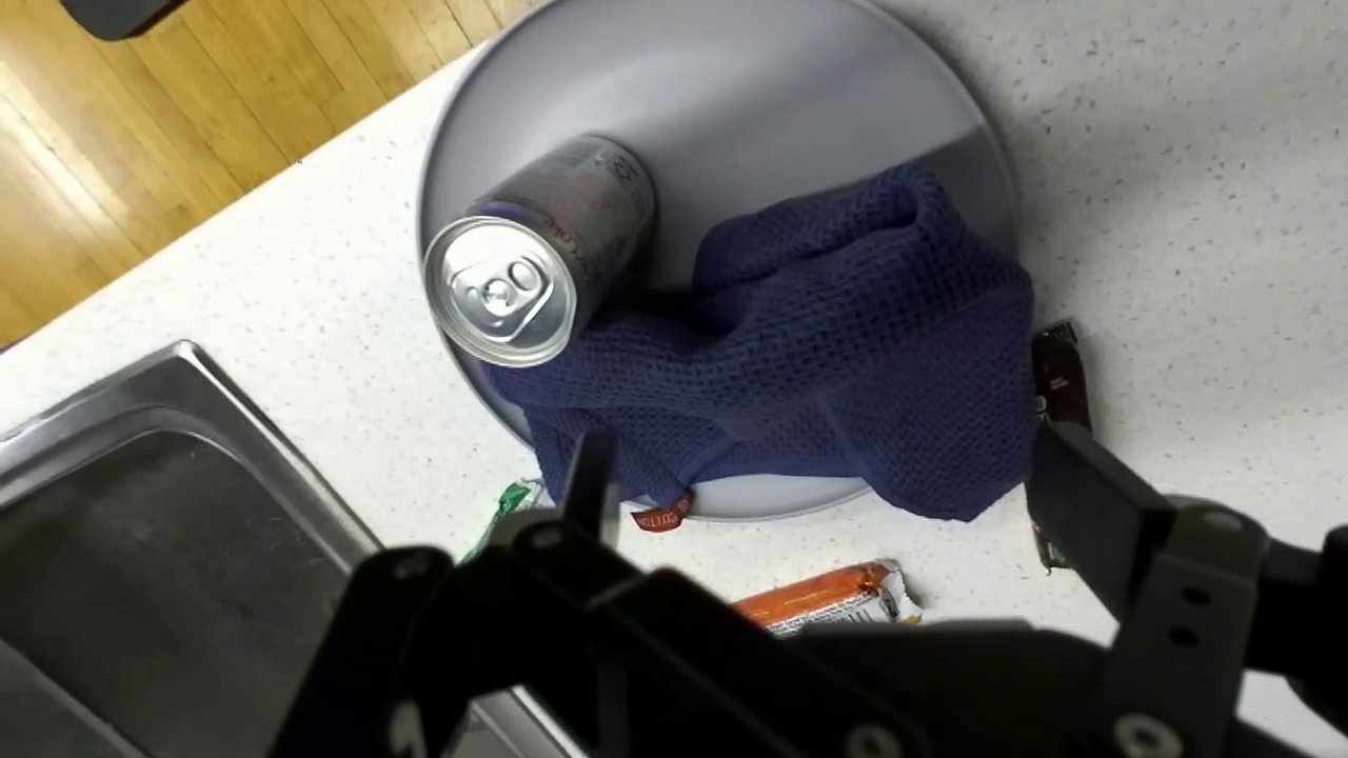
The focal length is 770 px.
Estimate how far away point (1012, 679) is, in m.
0.09
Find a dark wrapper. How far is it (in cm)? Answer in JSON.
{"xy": [1065, 380], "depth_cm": 32.8}
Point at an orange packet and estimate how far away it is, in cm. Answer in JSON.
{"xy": [827, 597], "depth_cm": 42.4}
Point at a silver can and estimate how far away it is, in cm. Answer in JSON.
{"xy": [547, 243], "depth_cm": 24.0}
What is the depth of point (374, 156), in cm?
35.3
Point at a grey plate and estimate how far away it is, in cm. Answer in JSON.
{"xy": [728, 84], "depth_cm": 30.7}
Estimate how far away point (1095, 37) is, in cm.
28.2
